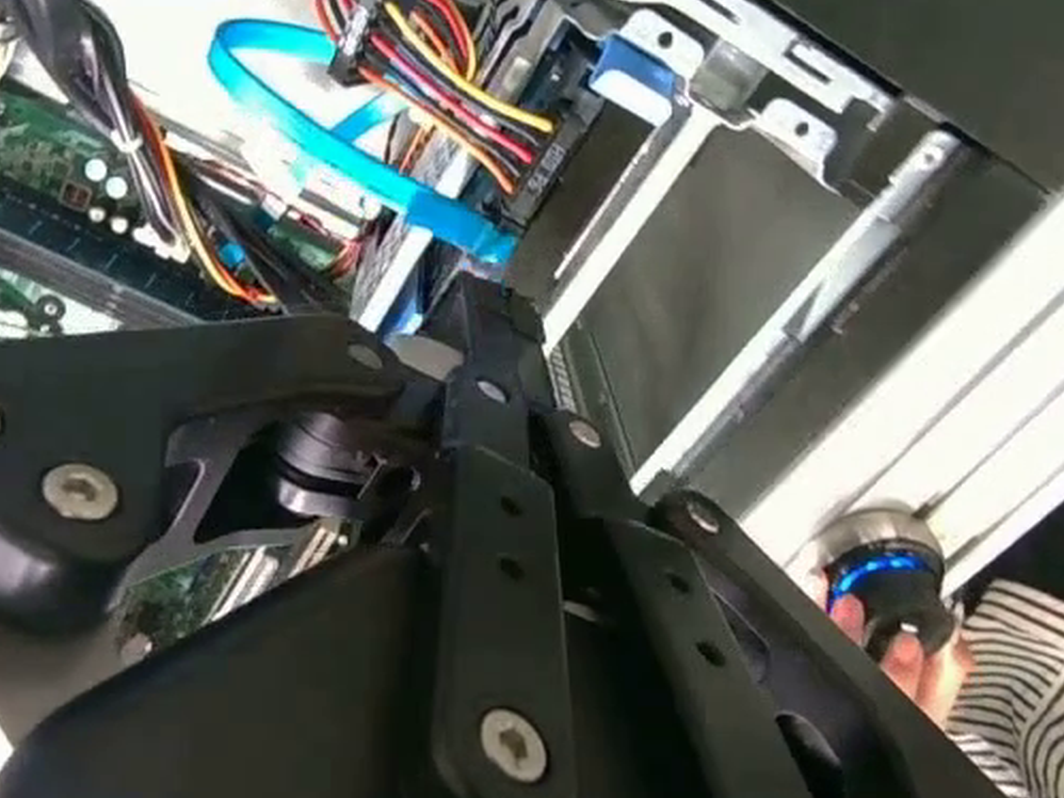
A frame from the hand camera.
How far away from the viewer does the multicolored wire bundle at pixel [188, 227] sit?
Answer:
Maybe 28.2 cm.
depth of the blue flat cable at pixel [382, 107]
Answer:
Roughly 26.0 cm.
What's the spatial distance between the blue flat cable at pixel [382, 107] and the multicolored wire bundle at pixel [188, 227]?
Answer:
About 7.7 cm apart.
